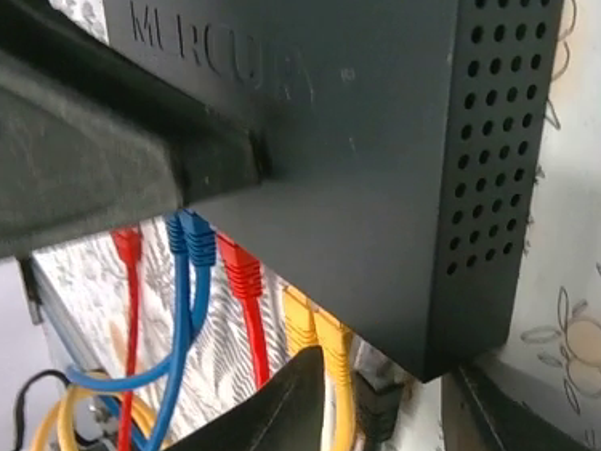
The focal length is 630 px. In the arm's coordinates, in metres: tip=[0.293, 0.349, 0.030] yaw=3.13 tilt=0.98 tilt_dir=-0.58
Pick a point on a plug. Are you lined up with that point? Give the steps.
Plug: pixel (382, 426)
Spot straight below the gripper: (429, 341)
Error right in the picture ≈ -0.009 m
Error up in the picture ≈ -0.026 m
Picture right, in the arm's axes = (cos(yaw), sin(yaw)) = (cos(3.13), sin(3.13)) = (-1.000, 0.012)
Picture up, in the arm's axes = (-sin(yaw), cos(yaw)) = (-0.012, -1.000)
Move = error right * picture right + error up * picture up = -0.009 * (-1.000, 0.012) + (-0.026) * (-0.012, -1.000) = (0.009, 0.026) m
Goal = tip + move = (0.293, 0.349) + (0.009, 0.026) = (0.302, 0.375) m
Distance to move = sqrt(0.009^2 + 0.026^2) = 0.028 m
Lined up (within 0.02 m)? 0.028 >= 0.02, so no
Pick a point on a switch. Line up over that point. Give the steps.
Switch: pixel (356, 81)
Spot straight below the gripper: (429, 341)
Error right in the picture ≈ 0.006 m, after correcting for the viewing angle (in raw pixels, the point is left of the landing spot)
Error up in the picture ≈ 0.065 m
Picture right, in the arm's axes = (cos(yaw), sin(yaw)) = (cos(3.13), sin(3.13)) = (-1.000, 0.012)
Picture up, in the arm's axes = (-sin(yaw), cos(yaw)) = (-0.012, -1.000)
Move = error right * picture right + error up * picture up = 0.006 * (-1.000, 0.012) + 0.065 * (-0.012, -1.000) = (-0.007, -0.065) m
Goal = tip + move = (0.293, 0.349) + (-0.007, -0.065) = (0.286, 0.284) m
Distance to move = sqrt((-0.007)^2 + (-0.065)^2) = 0.065 m
Already lined up (within 0.02 m)? 0.065 >= 0.02, so no
